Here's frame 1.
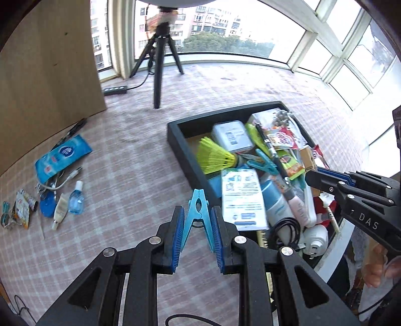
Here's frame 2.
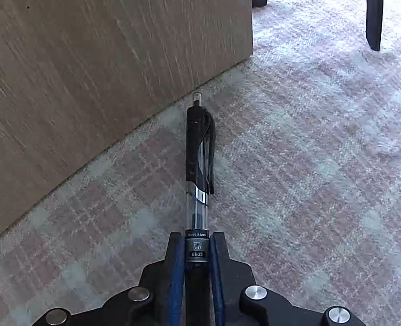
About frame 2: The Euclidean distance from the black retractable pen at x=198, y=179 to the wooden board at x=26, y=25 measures 4.0 in.
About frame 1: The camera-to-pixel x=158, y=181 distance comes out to 9.5 in.
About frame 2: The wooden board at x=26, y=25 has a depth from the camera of 2.9 in.
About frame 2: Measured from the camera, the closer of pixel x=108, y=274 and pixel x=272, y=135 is pixel x=108, y=274.
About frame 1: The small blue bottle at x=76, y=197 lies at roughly 7.4 in from the camera.
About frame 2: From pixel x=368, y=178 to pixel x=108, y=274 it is 6.1 in.
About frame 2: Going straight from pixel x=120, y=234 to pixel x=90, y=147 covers 1.9 in.
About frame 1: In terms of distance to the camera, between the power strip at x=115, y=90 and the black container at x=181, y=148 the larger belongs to the power strip.
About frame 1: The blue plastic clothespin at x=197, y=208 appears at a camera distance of 4.8 in.
